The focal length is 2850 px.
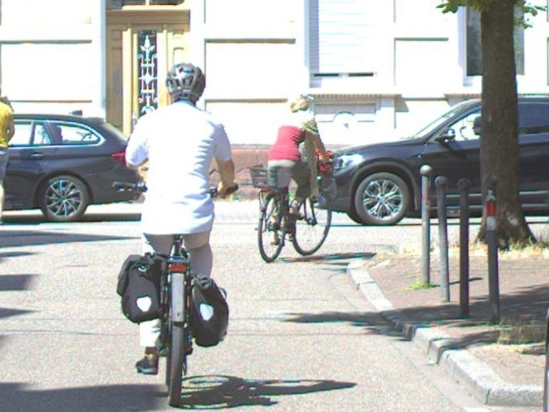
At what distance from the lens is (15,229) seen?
34.4 metres

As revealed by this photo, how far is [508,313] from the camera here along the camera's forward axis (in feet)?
72.0

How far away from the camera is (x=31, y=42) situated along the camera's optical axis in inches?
1710

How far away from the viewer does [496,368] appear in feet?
55.4

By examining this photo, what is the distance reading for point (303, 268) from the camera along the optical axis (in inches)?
1086

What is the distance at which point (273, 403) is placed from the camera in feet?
51.5

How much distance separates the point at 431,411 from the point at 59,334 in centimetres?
532

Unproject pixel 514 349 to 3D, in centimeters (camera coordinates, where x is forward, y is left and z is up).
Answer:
(1788, -150, -88)

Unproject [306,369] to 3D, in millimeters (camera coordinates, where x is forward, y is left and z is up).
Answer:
(17784, -199, -1004)

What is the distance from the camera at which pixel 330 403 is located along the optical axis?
1579cm

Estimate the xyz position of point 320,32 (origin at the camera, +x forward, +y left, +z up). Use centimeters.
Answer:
(4358, -70, 262)

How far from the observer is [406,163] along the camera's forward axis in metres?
35.3

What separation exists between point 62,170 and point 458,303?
16601 mm

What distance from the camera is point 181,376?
614 inches

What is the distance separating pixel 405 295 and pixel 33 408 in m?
9.08
